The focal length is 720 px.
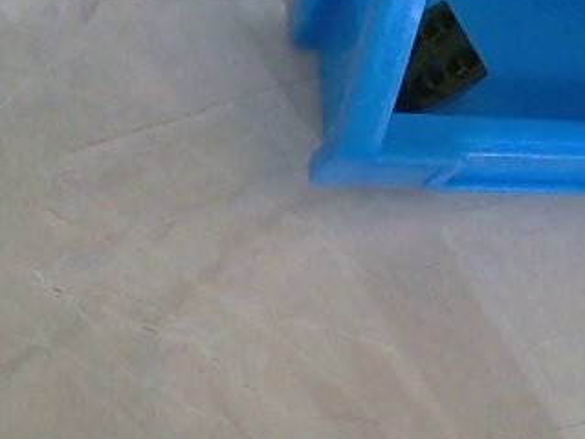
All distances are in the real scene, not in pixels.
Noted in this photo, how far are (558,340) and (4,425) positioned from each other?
0.655ft

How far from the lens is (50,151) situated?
9.60 inches

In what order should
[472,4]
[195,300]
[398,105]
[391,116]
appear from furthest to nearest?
1. [472,4]
2. [398,105]
3. [195,300]
4. [391,116]

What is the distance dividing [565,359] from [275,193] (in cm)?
12.8

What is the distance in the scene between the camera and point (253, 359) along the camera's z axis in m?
0.244

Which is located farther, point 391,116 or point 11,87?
point 11,87

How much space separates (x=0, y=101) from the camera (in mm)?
244

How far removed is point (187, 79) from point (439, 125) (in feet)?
0.311

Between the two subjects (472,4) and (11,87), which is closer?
(11,87)

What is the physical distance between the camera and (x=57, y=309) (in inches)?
9.17

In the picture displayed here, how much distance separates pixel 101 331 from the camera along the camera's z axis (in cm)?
23.5

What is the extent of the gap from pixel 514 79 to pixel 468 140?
0.086 m

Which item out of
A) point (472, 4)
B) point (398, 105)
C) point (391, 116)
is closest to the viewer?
point (391, 116)

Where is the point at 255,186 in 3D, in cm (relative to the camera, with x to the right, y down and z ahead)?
(-1.3, -1.1, 25.8)

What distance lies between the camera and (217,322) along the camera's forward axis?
0.244 m

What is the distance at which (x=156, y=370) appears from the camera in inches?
9.29

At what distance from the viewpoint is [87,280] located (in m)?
0.237

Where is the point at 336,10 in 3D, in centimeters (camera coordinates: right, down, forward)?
(1.5, -6.9, 24.1)

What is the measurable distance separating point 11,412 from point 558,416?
0.636 ft

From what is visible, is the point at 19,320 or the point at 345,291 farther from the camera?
the point at 345,291

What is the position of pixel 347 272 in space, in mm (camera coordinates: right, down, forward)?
(20, 19, 259)

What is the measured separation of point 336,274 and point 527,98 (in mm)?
109

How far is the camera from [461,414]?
258mm
